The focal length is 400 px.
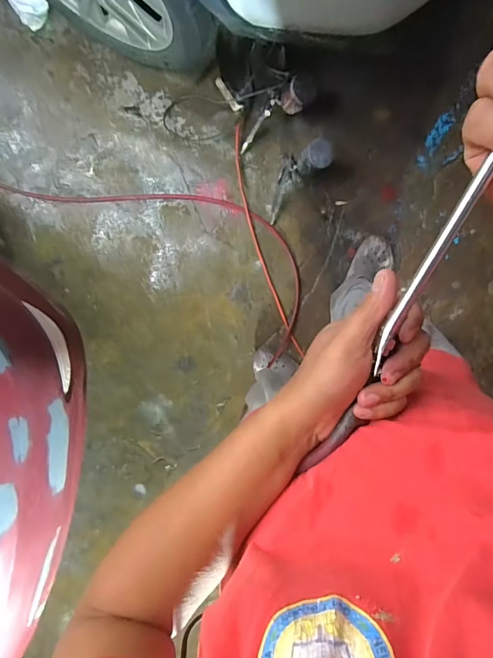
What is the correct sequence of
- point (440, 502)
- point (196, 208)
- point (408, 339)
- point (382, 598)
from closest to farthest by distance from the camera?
1. point (382, 598)
2. point (440, 502)
3. point (408, 339)
4. point (196, 208)

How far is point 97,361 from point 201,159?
0.801 meters

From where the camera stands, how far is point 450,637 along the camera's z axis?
16.2 cm

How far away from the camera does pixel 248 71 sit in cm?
136.8

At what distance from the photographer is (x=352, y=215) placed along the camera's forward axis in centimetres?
136.3

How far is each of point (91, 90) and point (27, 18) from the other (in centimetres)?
27.9

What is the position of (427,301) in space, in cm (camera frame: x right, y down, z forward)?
(62.5, -9.0, 136.6)

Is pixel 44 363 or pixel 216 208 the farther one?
pixel 216 208

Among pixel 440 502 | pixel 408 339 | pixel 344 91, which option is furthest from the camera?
pixel 344 91

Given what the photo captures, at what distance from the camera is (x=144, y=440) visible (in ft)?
4.891

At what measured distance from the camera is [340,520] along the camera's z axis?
261 mm

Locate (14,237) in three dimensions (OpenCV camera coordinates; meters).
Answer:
(-0.820, -0.316, 1.488)

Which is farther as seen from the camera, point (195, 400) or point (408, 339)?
point (195, 400)

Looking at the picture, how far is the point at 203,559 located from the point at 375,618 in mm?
164

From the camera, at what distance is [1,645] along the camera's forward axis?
2.902ft

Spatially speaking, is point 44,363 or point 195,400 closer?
point 44,363

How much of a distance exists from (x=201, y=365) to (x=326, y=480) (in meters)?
1.182

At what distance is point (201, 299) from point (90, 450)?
72.3 cm

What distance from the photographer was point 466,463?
0.249 m

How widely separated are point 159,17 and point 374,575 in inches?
53.59

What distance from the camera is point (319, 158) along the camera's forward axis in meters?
1.213

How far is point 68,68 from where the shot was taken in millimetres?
1437

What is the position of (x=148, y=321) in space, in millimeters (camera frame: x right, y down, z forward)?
(-356, -22, 1474)
